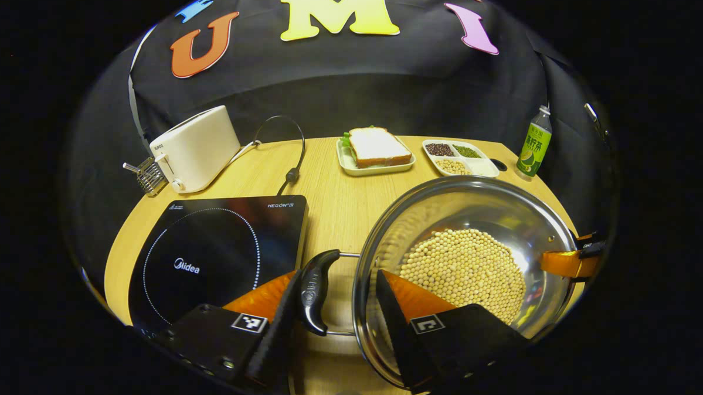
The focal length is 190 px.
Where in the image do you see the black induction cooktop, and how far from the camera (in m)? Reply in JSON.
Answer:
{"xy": [212, 256], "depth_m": 0.140}

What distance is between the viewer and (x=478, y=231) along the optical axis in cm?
19.2

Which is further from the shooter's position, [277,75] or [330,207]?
[277,75]

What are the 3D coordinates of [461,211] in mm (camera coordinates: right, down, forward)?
(131, 20, 196)

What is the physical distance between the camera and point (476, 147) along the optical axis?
0.337 meters

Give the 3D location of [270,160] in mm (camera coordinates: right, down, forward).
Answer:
(-179, -93, 377)

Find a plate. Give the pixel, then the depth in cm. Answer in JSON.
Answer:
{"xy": [356, 169], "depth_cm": 30.5}

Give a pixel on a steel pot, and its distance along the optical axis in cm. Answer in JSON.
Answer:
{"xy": [470, 216], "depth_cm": 19.7}

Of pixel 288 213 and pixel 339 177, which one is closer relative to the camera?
pixel 288 213

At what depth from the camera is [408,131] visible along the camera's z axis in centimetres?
52.1

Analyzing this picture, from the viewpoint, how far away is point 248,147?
17.53 inches

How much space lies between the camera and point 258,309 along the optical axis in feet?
0.256

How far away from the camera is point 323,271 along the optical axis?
0.127m

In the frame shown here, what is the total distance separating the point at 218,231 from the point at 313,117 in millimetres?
433

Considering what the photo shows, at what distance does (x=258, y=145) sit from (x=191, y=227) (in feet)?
1.176

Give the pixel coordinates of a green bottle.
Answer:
[532, 146]

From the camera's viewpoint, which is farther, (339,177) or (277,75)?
(277,75)

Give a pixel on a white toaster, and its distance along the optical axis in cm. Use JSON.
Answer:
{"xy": [194, 149], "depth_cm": 25.0}

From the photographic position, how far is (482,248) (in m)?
0.174

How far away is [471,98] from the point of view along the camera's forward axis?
43.1 cm

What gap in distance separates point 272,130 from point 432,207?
1.640ft

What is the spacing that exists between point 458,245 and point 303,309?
174 mm
